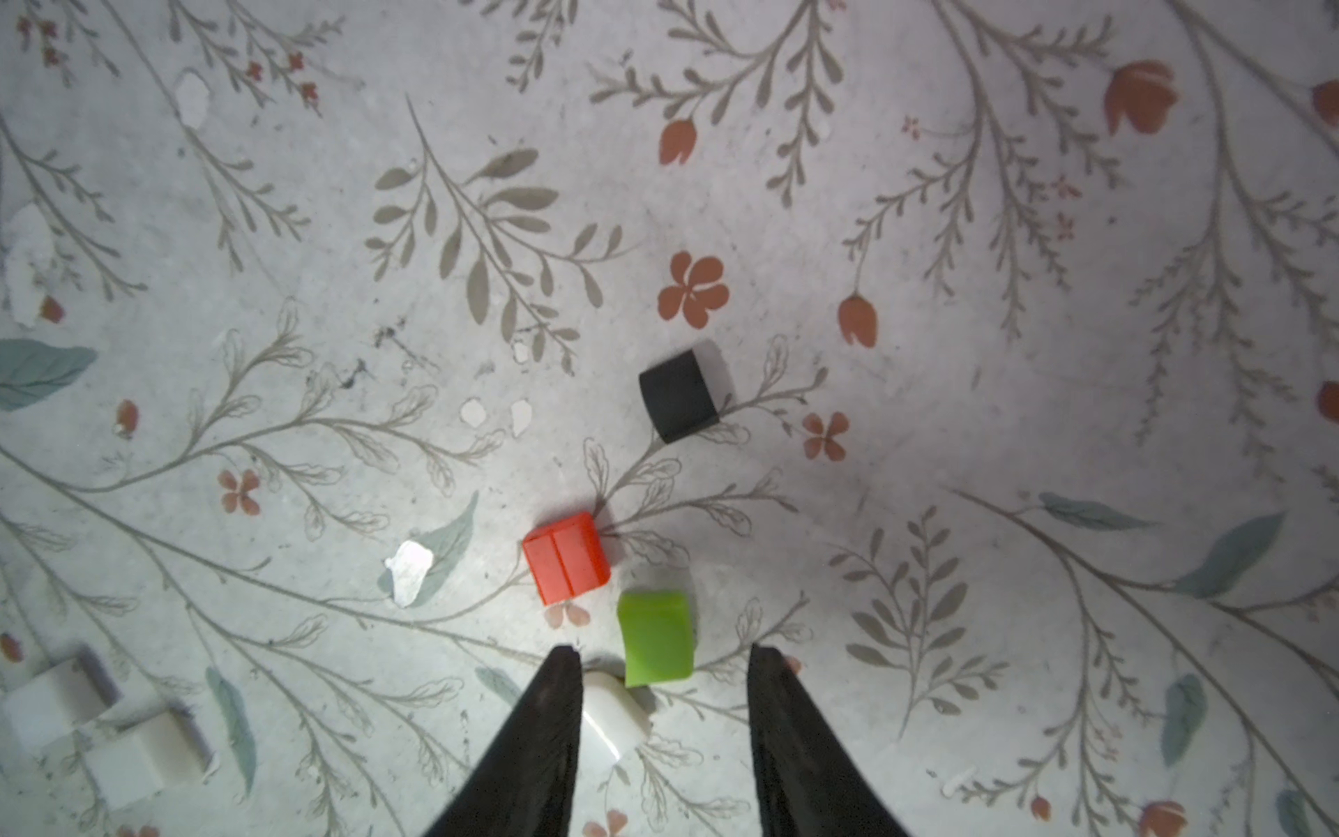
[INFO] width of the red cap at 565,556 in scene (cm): 1.8
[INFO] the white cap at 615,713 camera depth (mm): 115
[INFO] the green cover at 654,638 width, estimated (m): 0.017
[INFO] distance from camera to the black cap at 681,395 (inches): 4.2
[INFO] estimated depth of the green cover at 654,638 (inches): 4.4
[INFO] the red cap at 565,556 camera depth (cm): 11.0
